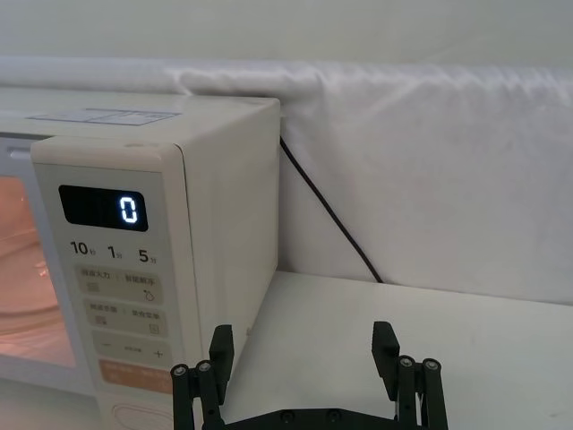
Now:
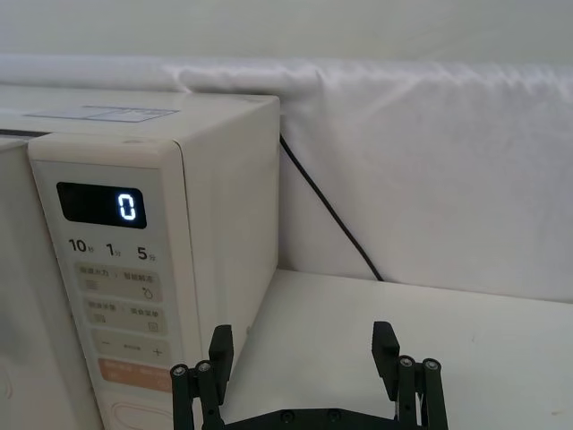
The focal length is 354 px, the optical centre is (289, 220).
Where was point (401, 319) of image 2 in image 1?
[401, 320]
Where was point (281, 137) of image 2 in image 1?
[281, 139]
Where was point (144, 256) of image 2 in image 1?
[145, 259]
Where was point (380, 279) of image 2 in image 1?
[379, 280]
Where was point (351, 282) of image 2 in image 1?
[351, 284]
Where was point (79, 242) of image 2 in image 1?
[80, 244]
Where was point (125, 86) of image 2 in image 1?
[126, 88]
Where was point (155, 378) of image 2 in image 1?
[155, 379]
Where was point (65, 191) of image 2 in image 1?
[67, 194]
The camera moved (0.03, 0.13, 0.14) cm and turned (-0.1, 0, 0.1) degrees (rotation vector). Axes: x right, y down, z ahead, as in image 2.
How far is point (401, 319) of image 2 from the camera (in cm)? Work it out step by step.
In image 1: (401, 320)
Lens distortion: small
Without the rotation = (401, 320) rotated by (0.1, 0, -0.1) degrees = (401, 319)
Shift in x = 401 - 401 = 0 px, too small to triangulate
Depth: about 44.8 cm
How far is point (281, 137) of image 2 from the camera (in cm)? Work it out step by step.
In image 1: (281, 139)
Lens distortion: small
Without the rotation = (281, 139) rotated by (0.1, 0, -0.1) degrees = (281, 138)
Shift in y = 138 - 137 = 1 px, too small to triangulate
Depth: about 45.8 cm
